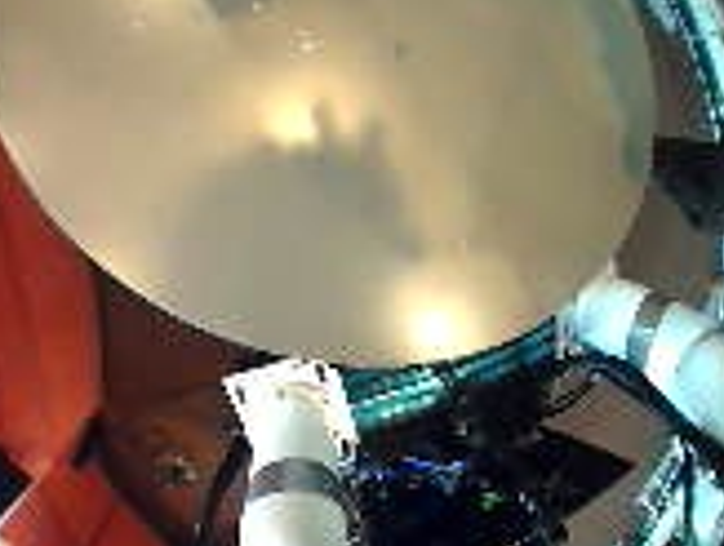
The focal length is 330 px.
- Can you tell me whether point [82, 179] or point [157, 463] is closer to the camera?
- The nearer one is point [82, 179].
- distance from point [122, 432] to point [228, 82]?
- My estimate is 53.7 inches.
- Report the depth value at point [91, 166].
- 9.0 inches from the camera.
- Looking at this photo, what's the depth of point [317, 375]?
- That's 15.6 inches.
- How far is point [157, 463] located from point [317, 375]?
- About 46.6 inches apart.
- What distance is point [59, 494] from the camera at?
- About 27.9 inches from the camera.
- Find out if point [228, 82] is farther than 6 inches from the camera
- yes
